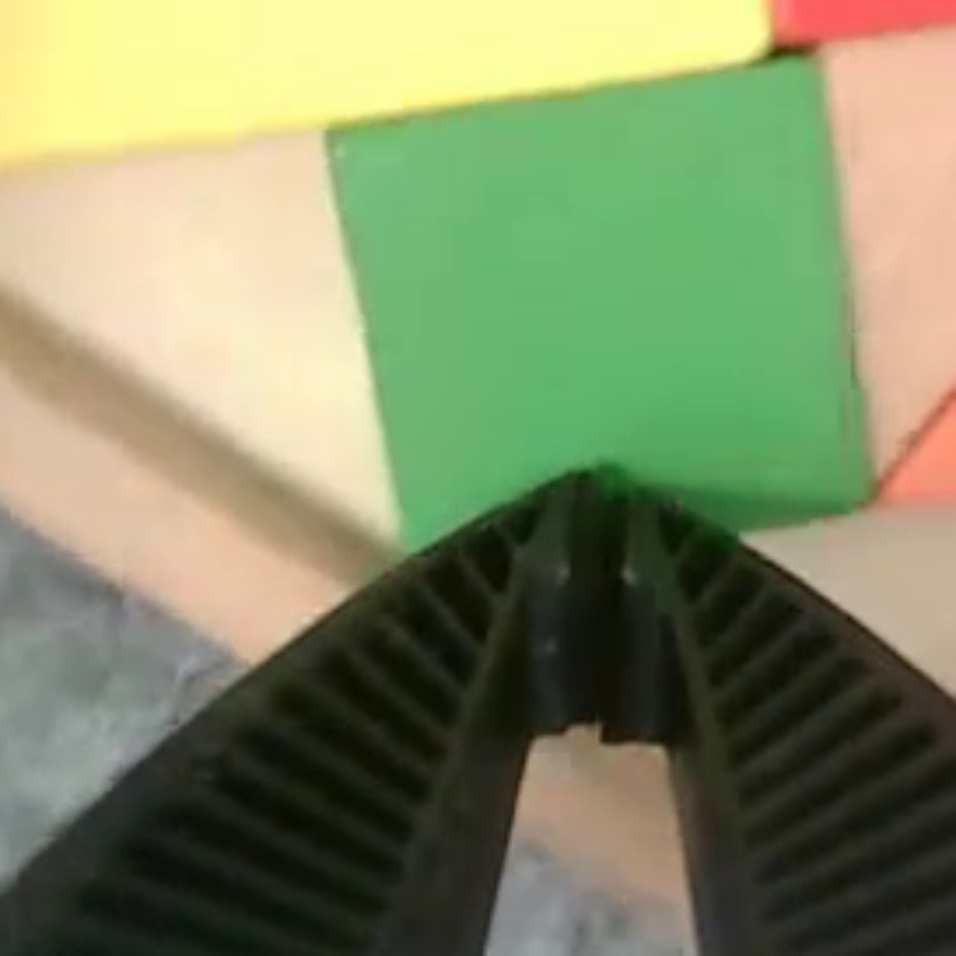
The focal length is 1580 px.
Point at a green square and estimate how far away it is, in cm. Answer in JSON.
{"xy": [600, 281], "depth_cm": 11.5}
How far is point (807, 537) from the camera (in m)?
0.13
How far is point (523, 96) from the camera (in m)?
0.11
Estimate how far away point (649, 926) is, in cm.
13.8
